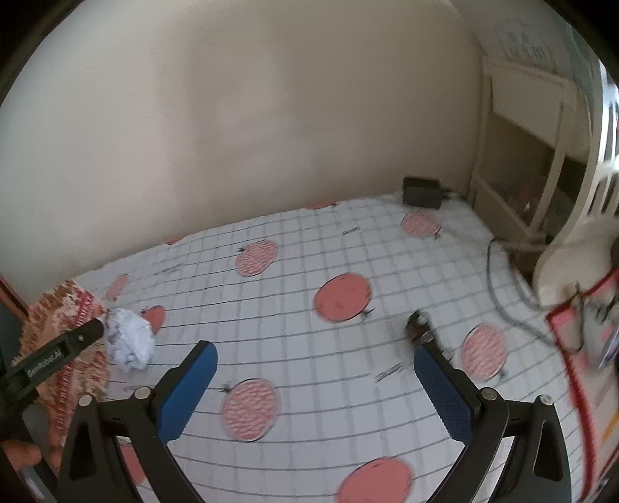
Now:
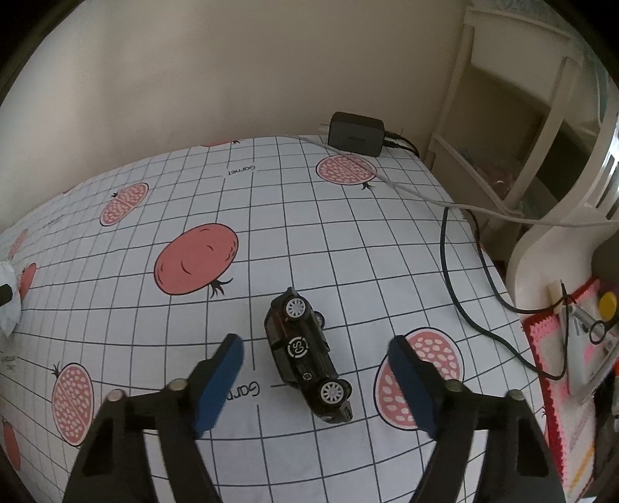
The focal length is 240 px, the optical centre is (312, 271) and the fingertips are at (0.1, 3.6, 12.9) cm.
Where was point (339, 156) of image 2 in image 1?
[413, 212]
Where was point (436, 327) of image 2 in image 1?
[489, 322]
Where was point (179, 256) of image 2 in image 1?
[332, 297]
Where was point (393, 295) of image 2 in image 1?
[464, 307]
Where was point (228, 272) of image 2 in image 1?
[370, 304]
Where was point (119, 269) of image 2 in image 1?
[281, 308]
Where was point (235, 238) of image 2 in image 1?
[367, 282]
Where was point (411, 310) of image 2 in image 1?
[475, 314]
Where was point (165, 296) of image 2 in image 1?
[330, 323]
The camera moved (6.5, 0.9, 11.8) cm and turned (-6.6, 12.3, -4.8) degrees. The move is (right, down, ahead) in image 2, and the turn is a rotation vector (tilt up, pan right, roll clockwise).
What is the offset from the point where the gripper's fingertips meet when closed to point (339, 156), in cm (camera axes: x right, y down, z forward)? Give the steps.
In image 1: (413, 212)
Lens distortion: too large to triangulate
Depth by eye ~ 26.5 cm
Right of the camera ~ 3.2 cm
Down from the camera ~ -14.0 cm
From the fingertips = (right, down, depth) - fingertips = (3.2, -14.0, 26.5) - (0.1, 3.6, 12.9) = (3.1, -17.6, 13.6) cm
Would closing now pinch that exact spot? no
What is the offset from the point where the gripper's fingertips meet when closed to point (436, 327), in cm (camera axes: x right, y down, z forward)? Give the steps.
In image 1: (489, 322)
Lens distortion: too large to triangulate
Depth by eye ~ 15.1 cm
Right of the camera ~ 8.8 cm
Down from the camera ~ 4.0 cm
From the fingertips = (right, down, depth) - fingertips = (8.8, 4.0, 15.1) - (0.1, 3.6, 12.9) = (8.7, 0.4, 2.2) cm
Would closing now pinch that exact spot? no
